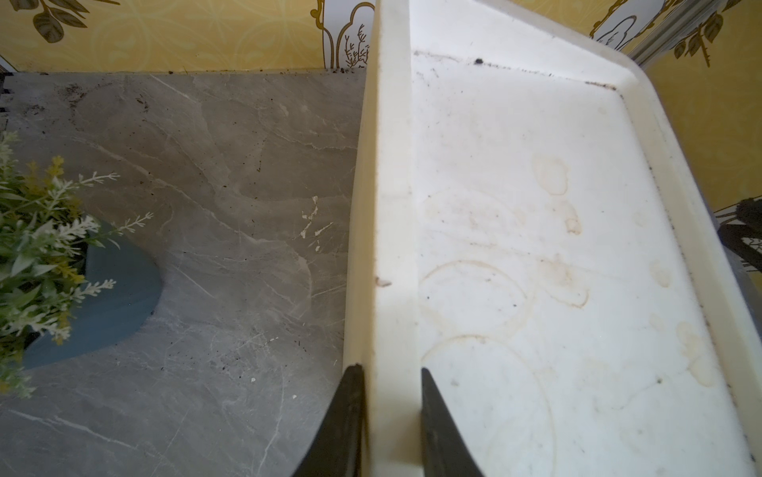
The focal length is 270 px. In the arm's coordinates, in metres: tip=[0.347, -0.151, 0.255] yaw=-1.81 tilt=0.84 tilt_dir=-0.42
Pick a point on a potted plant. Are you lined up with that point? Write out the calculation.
Potted plant: pixel (72, 269)
Where the gripper would land if lowered straight down: (383, 382)
Error right in the image ≈ -0.197 m
Error up in the image ≈ 0.057 m
Image right, in the arm's axes = (cos(yaw), sin(yaw)) = (cos(-1.81), sin(-1.81)) = (-0.237, -0.972)
Image up, in the arm's axes = (-sin(yaw), cos(yaw)) = (0.972, -0.237)
Move = error right × image right + error up × image up = -0.197 × (-0.237, -0.972) + 0.057 × (0.972, -0.237) = (0.102, 0.178) m
Goal = tip + move = (0.347, -0.151) + (0.102, 0.178) = (0.449, 0.027) m
Distance to move = √(0.102² + 0.178²) = 0.205 m
Lined up (within 0.02 m)? 0.205 ≥ 0.02, so no
